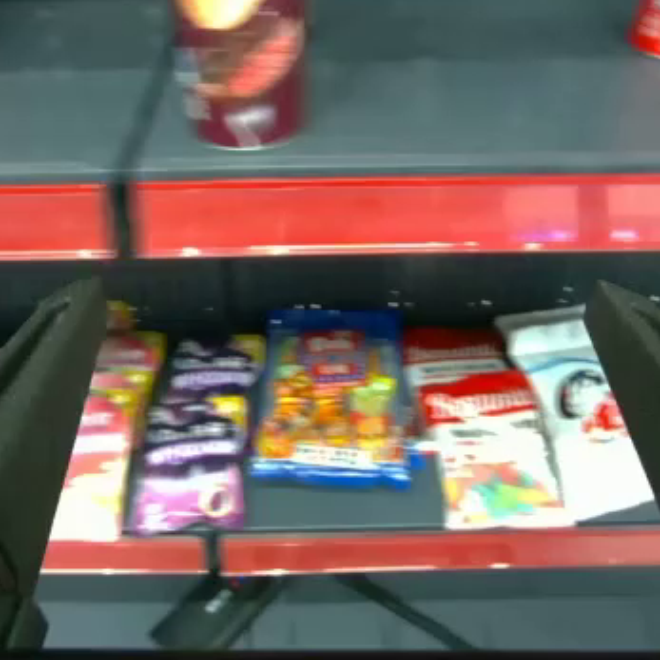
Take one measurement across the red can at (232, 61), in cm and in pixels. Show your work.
Real size ≈ 6.3 cm
Endpoints: (177, 61), (301, 61)
Size in pixels = 301 − 177 = 124 px
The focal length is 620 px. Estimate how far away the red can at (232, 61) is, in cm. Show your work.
Depth = focal length × real size / size in pixels = 620 × 6.3 / 124 = 31.5 cm
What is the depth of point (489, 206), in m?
0.32
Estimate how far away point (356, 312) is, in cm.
77.2
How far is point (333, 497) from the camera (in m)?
0.64
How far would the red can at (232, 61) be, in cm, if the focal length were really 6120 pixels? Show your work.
Depth = focal length × real size / size in pixels = 6120 × 6.3 / 124 = 310.9 cm
